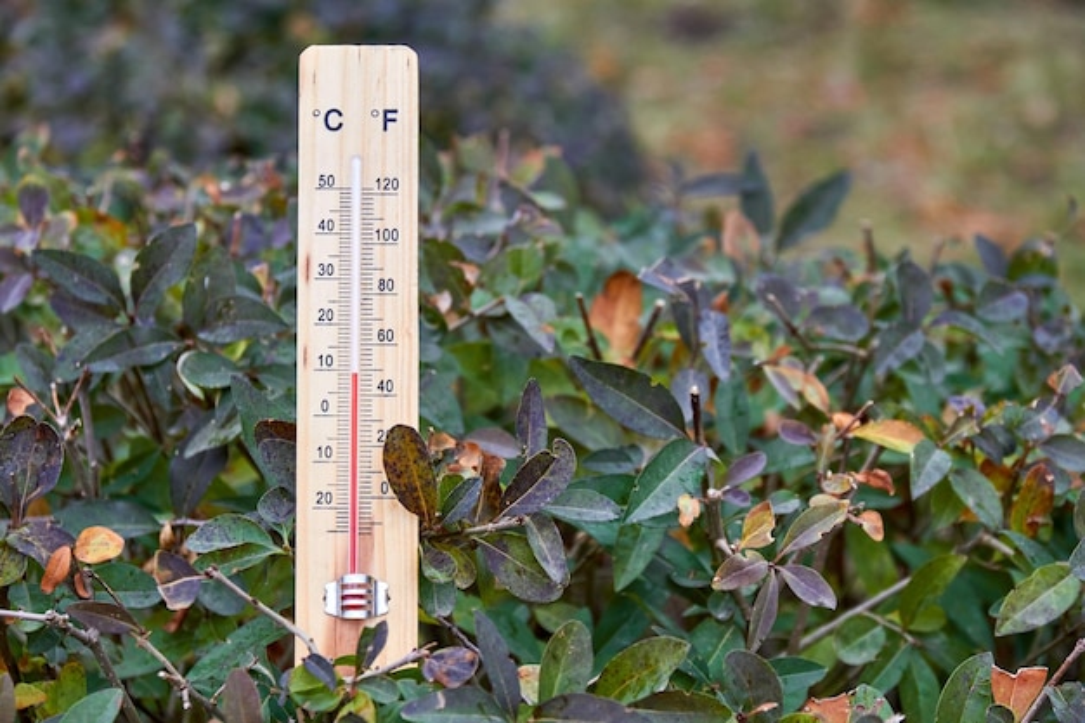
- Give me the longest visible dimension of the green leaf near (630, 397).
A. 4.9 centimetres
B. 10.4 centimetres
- A
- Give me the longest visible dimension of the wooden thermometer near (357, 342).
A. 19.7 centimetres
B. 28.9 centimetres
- A
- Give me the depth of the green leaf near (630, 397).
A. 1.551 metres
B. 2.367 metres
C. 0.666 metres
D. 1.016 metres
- C
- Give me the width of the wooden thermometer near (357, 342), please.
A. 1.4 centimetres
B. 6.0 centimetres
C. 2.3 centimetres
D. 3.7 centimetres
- D
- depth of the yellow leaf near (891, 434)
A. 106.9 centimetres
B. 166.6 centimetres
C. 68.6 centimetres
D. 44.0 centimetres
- C
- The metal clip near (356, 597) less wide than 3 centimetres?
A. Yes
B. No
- A
